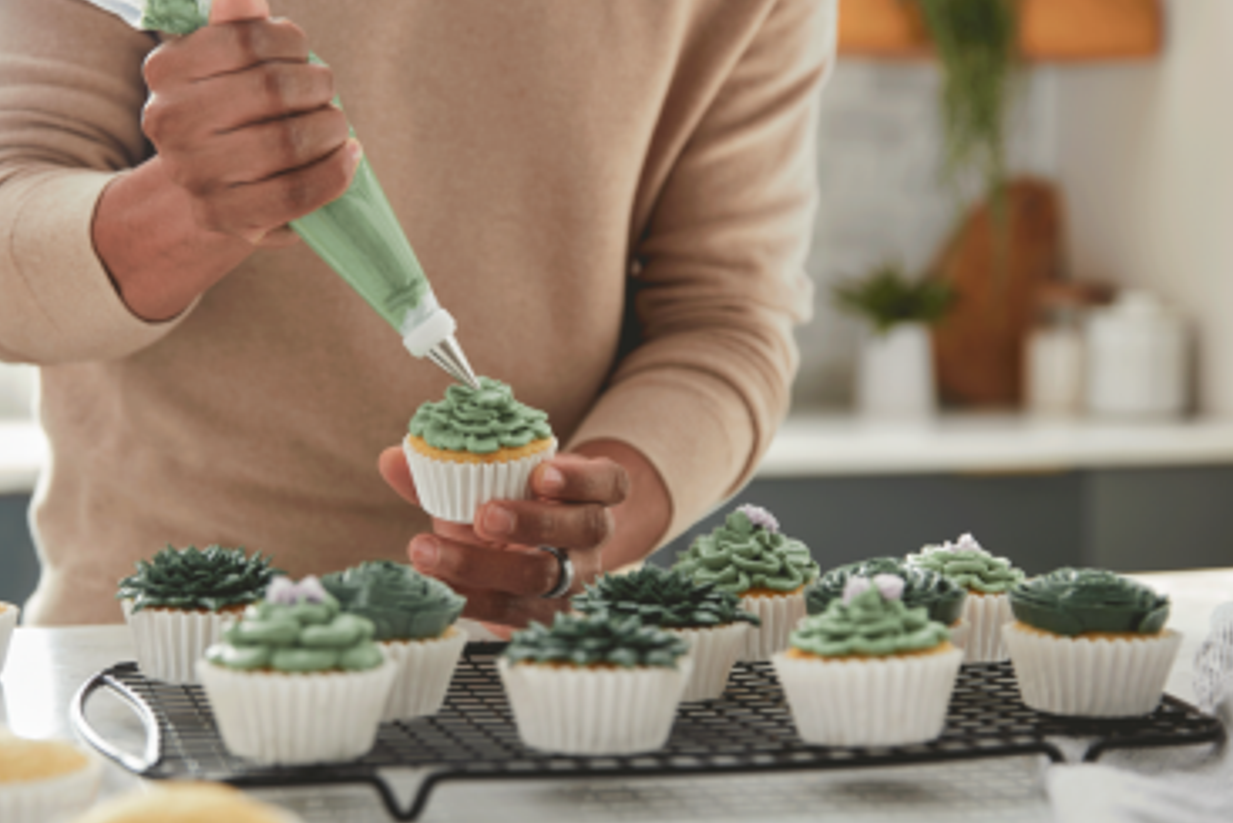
Bigger object, the succulent-shaped frosting at pixel [596, 643] or the black wire cooling rack? answer pls
The black wire cooling rack

Find the distance between the black wire cooling rack and the camera. Give it in mm.
900 mm

Between the succulent-shaped frosting at pixel [596, 643] and the wooden shelf, which is nearer the lens?
The succulent-shaped frosting

